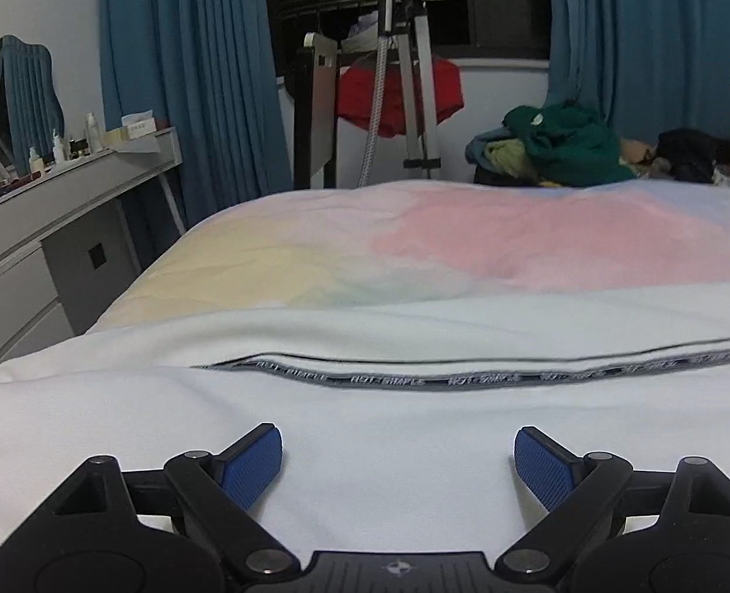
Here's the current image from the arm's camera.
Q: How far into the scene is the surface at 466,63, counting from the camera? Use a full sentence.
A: Measured from the camera, the surface at 466,63 is 157 centimeters away.
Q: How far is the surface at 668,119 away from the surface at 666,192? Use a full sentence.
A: The distance of the surface at 668,119 from the surface at 666,192 is about 139 centimeters.
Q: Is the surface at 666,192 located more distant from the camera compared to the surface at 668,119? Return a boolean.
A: False
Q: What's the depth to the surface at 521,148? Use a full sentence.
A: The range from the camera to the surface at 521,148 is 134 centimeters.
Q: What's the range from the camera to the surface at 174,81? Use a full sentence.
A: The z-distance from the camera to the surface at 174,81 is 167 centimeters.
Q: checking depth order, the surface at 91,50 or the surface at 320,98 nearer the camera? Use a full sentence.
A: Between the surface at 320,98 and the surface at 91,50, the nearer to the camera turns out to be the surface at 320,98.
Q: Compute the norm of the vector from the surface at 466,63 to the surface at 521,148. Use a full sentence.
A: Taking depth into account, the surface at 466,63 and the surface at 521,148 are 51 centimeters apart.
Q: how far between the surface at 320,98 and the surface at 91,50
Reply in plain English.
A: Straight-line distance, the surface at 320,98 to the surface at 91,50: 140 centimeters.
